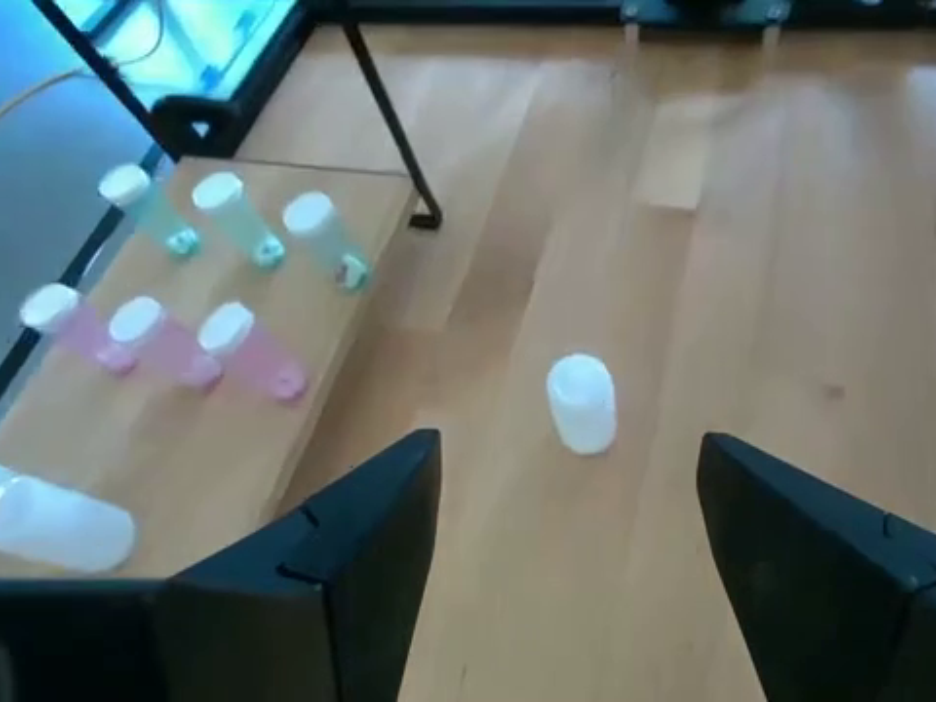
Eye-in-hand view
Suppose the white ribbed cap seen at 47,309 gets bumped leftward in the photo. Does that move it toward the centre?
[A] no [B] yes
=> A
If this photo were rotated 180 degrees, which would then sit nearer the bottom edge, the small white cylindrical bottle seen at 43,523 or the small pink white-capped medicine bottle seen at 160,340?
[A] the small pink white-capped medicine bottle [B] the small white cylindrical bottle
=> A
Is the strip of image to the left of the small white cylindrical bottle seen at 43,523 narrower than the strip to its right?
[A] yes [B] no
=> A
